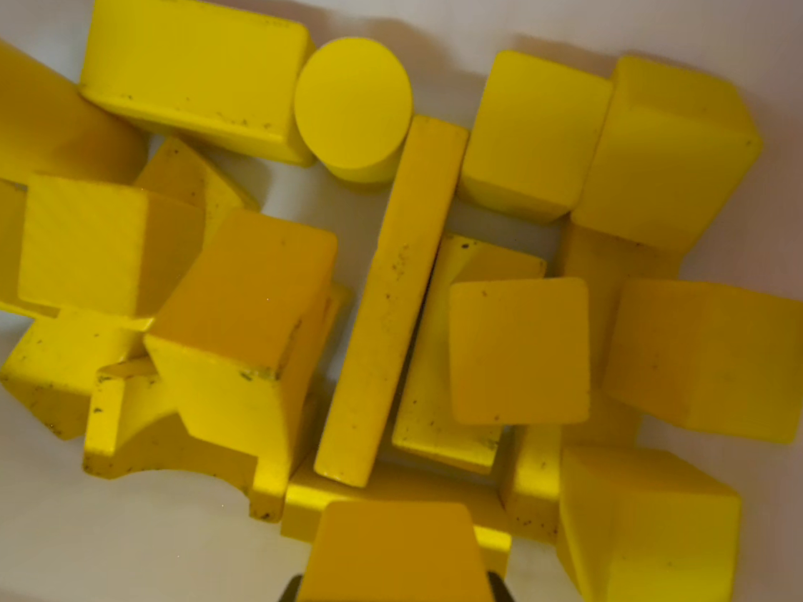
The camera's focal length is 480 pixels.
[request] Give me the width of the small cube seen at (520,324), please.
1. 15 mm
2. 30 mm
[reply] 2
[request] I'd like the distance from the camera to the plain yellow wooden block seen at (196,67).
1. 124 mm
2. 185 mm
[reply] 1
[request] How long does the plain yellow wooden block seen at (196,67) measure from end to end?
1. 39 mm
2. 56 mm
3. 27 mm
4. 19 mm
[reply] 2
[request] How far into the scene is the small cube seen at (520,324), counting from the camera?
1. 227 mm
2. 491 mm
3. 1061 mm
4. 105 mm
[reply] 4
